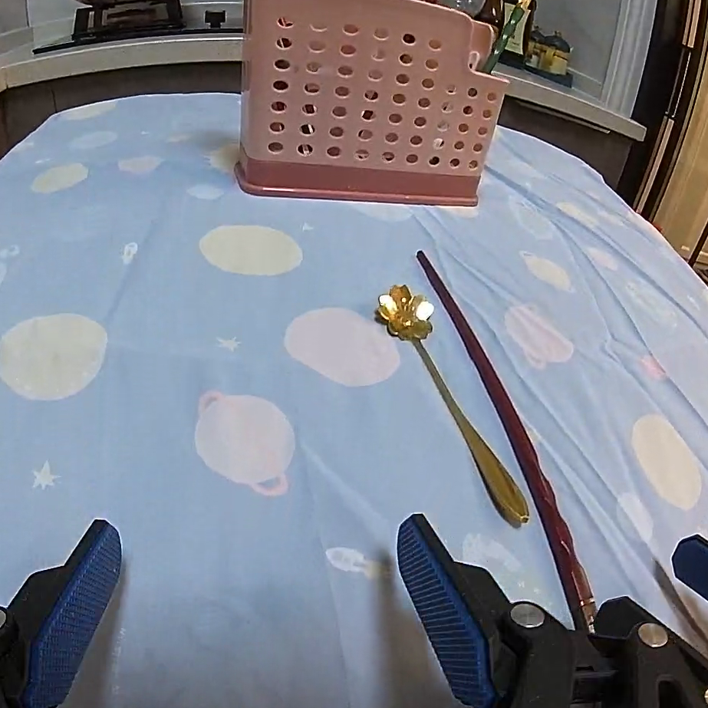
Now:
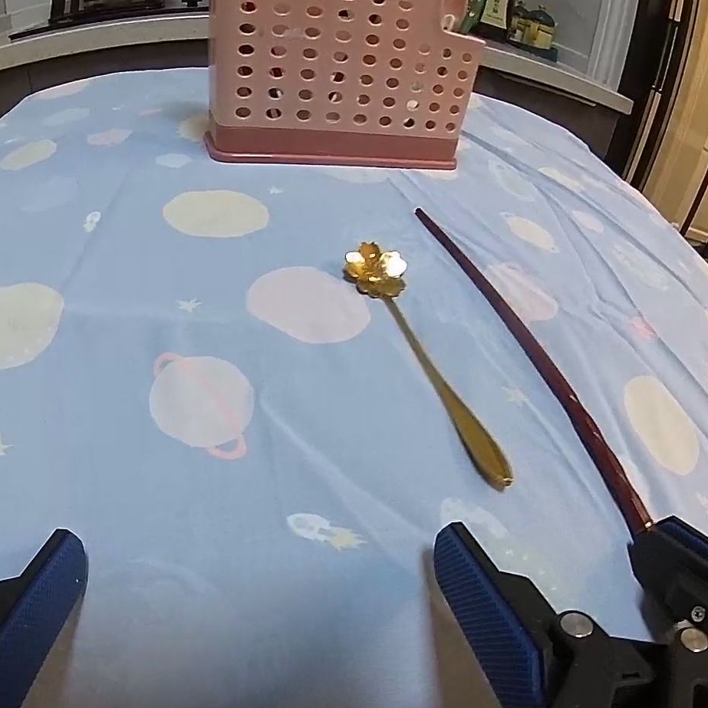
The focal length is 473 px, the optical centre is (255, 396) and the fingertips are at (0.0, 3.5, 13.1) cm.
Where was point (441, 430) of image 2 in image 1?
[465, 470]
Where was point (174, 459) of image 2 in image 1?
[219, 495]
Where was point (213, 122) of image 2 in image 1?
[245, 154]
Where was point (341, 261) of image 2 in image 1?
[373, 303]
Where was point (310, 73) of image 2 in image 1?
[342, 110]
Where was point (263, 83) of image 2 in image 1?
[296, 119]
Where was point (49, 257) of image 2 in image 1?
[88, 288]
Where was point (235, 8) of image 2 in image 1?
[270, 44]
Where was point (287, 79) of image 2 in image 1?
[319, 116]
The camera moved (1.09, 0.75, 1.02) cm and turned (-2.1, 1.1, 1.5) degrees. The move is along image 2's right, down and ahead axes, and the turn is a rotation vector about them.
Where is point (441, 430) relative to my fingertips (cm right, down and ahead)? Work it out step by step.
Match in image 1: (465, 470)
Lens distortion: too large to triangulate
Depth by eye: about 14.9 cm
Right of the camera: about 6.2 cm
Down from the camera: about 1.1 cm
Offset = (right, down, depth) - fingertips = (6.2, 1.1, 14.9) - (0.0, 3.5, 13.1) = (6.2, -2.4, 1.8) cm
Would closing now pinch that exact spot? no
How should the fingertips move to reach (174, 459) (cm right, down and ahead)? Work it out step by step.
Match in image 1: (219, 495)
Lens distortion: small
Without the rotation = (219, 495) rotated by (2.1, -1.1, -1.5) degrees = (213, 478)
Disparity in x = 213 - 174 = 39 px
Pixels from centre = 213 - 255 = -42 px
Depth = (focal length * move right - pixels from centre * move ahead) / disparity = (473 * 1.09 - (-42) * 1.02) / 39 = (515.57 - (-42.84)) / 39 = 558.41 / 39 = 14.3 cm
Right of the camera = (x - centre x) * depth / focal length = (174 - 255) * 14.3 / 473 = -2.4 cm
Down from the camera = (y - centre y) * depth / focal length = (459 - 396) * 14.3 / 473 = 1.9 cm
Offset = (right, down, depth) - fingertips = (-2.4, 1.9, 14.3) - (0.0, 3.5, 13.1) = (-2.4, -1.6, 1.2) cm
Would closing now pinch that exact spot? no
